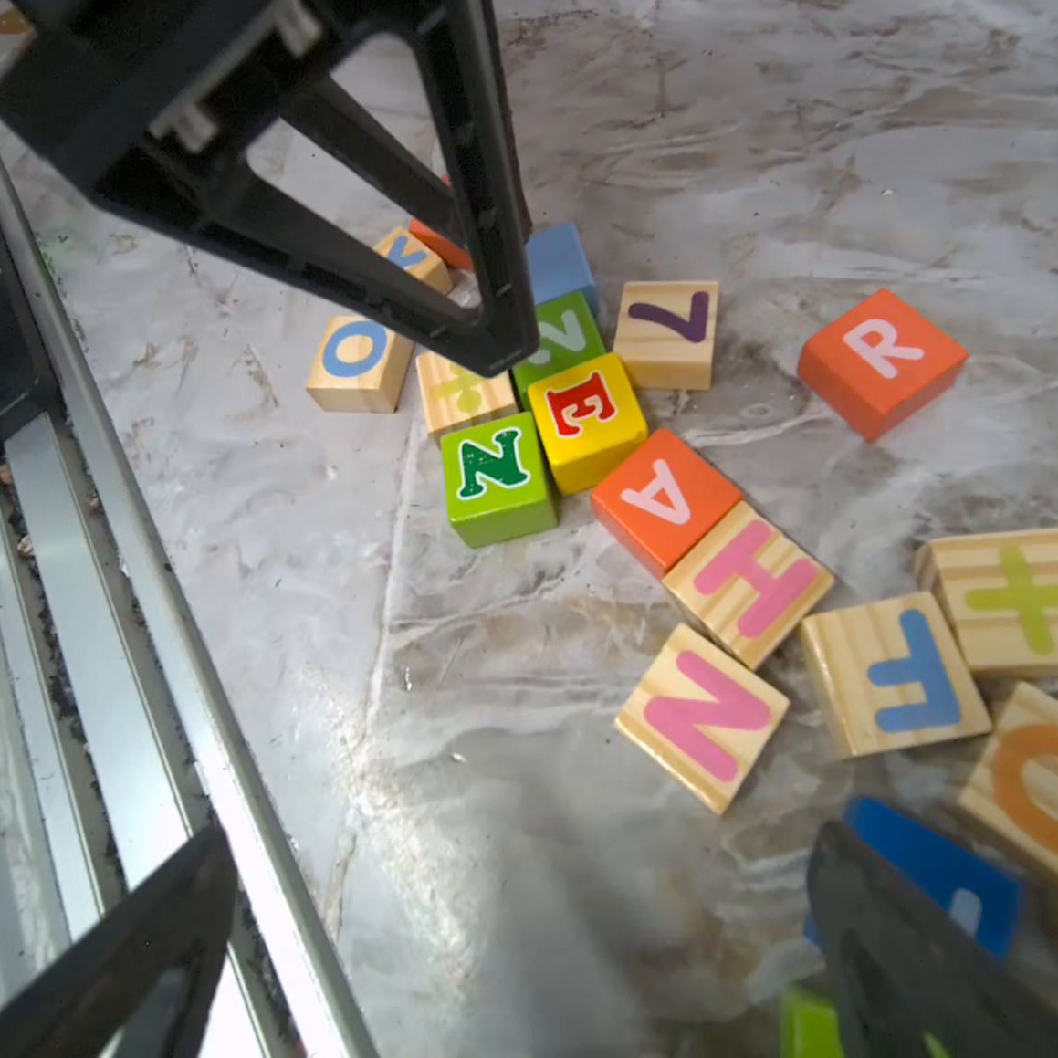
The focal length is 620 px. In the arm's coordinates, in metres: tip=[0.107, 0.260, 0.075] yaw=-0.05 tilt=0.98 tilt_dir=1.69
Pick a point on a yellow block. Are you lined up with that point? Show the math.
Yellow block: pixel (892, 679)
Where the gripper would land if lowered straight down: (585, 858)
Error right in the image ≈ 0.072 m
Error up in the image ≈ 0.033 m
Image right, in the arm's axes = (cos(yaw), sin(yaw)) = (cos(-0.05), sin(-0.05)) = (0.999, -0.050)
Image up, in the arm's axes = (-sin(yaw), cos(yaw)) = (0.050, 0.999)
Move = error right × image right + error up × image up = 0.072 × (0.999, -0.050) + 0.033 × (0.050, 0.999) = (0.074, 0.029) m
Target = tip + move = (0.107, 0.260) + (0.074, 0.029) = (0.181, 0.289) m
Length of the move = √(0.074² + 0.029²) = 0.079 m
Lined up (within 0.02 m)? 0.079 ≥ 0.02, so no
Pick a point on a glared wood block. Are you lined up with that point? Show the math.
Glared wood block: pixel (746, 584)
Where the gripper would land if lowered straight down: (585, 858)
Error right in the image ≈ 0.044 m
Error up in the image ≈ 0.056 m
Image right, in the arm's axes = (cos(yaw), sin(yaw)) = (cos(-0.05), sin(-0.05)) = (0.999, -0.050)
Image up, in the arm's axes = (-sin(yaw), cos(yaw)) = (0.050, 0.999)
Move = error right × image right + error up × image up = 0.044 × (0.999, -0.050) + 0.056 × (0.050, 0.999) = (0.047, 0.054) m
Target = tip + move = (0.107, 0.260) + (0.047, 0.054) = (0.154, 0.314) m
Length of the move = √(0.047² + 0.054²) = 0.072 m
Lined up (within 0.02 m)? 0.072 ≥ 0.02, so no
